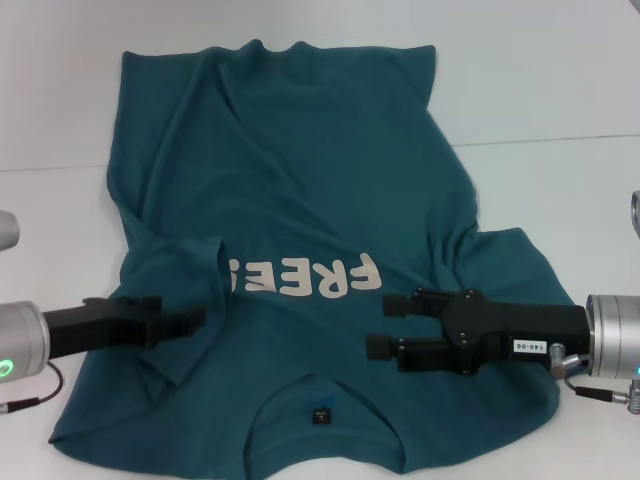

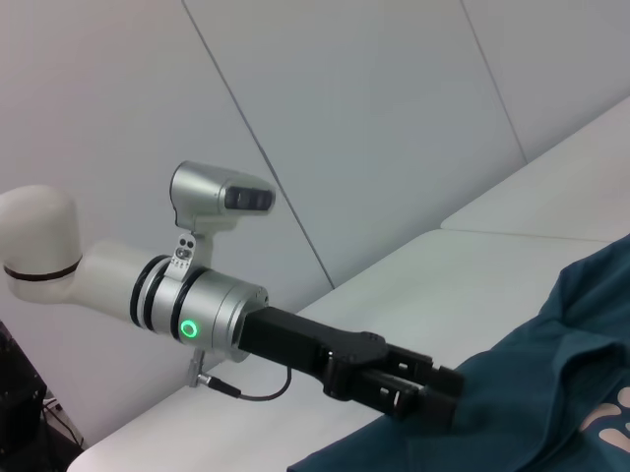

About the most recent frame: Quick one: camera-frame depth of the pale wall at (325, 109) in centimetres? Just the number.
86.7
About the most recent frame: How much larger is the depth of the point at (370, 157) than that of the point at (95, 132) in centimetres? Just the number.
13.7
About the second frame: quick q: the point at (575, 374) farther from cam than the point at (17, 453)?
No
